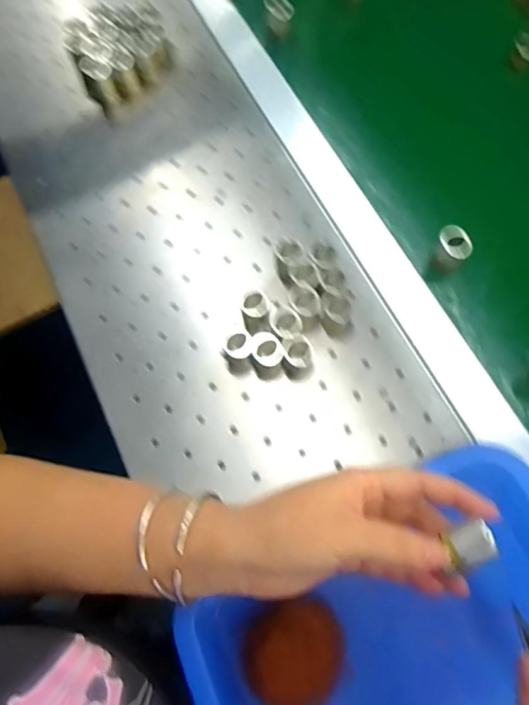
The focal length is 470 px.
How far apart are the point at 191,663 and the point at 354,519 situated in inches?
5.95

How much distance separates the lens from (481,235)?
20.08 inches

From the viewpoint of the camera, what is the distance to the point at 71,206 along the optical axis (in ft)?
1.449

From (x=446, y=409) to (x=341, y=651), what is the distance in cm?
18.5

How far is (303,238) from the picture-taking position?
16.54 inches

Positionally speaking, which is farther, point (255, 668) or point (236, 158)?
point (236, 158)

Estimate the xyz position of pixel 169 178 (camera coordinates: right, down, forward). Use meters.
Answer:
(-0.087, -0.160, 0.435)

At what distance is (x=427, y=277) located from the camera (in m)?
0.426

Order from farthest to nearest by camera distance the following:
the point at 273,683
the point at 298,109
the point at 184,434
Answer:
the point at 298,109, the point at 184,434, the point at 273,683

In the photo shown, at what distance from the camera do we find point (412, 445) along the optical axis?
0.359 m

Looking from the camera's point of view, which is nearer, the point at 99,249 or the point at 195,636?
the point at 195,636

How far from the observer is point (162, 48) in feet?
1.522

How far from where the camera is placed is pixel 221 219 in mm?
426

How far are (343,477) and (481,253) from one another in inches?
14.01

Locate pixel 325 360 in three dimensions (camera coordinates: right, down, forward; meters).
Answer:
(0.049, 0.007, 0.378)

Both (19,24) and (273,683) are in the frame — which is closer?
(273,683)

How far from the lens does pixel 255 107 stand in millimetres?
455

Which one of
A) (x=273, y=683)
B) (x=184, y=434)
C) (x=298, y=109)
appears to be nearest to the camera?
(x=273, y=683)

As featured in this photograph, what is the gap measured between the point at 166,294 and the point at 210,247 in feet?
0.191

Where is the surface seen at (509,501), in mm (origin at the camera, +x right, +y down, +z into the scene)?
(166, 101, 318)

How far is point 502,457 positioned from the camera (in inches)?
12.70

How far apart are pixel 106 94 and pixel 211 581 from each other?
17.39 inches

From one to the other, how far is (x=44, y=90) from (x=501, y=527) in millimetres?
565
